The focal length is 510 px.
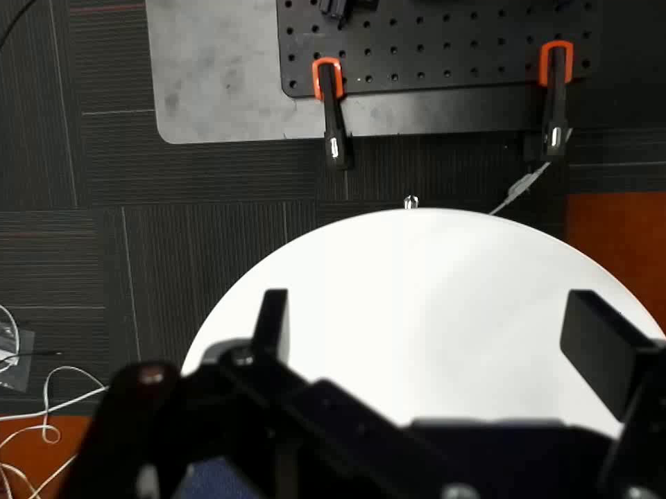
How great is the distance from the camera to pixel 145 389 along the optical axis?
0.333 feet

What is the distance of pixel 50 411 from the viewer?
1508 millimetres

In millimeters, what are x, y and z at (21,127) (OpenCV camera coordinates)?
(-826, -325, 1345)

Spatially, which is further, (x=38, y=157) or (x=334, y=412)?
(x=38, y=157)

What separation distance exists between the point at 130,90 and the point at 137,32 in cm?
13.9

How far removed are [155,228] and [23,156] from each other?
408 mm

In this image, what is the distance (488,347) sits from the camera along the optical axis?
0.567 metres

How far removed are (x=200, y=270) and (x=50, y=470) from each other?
82.3cm

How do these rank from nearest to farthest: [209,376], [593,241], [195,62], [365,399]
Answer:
[209,376] < [195,62] < [365,399] < [593,241]

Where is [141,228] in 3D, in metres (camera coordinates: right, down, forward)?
(-0.510, -0.056, 1.355)

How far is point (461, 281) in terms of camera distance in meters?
0.553

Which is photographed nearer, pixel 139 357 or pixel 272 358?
pixel 272 358

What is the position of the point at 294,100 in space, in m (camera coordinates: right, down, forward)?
(-0.040, -0.155, 0.527)

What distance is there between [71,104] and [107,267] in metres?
0.434

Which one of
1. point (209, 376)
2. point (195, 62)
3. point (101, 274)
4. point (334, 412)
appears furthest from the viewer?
point (101, 274)

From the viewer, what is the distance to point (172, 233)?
4.414 feet

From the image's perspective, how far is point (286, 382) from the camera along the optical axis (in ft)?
0.332

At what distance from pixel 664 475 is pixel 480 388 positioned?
0.532 m

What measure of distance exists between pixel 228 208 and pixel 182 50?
0.795 metres

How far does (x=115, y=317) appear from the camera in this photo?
142.0 cm

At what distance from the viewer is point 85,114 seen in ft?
4.311

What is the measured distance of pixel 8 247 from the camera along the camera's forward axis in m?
1.420

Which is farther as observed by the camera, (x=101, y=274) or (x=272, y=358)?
(x=101, y=274)
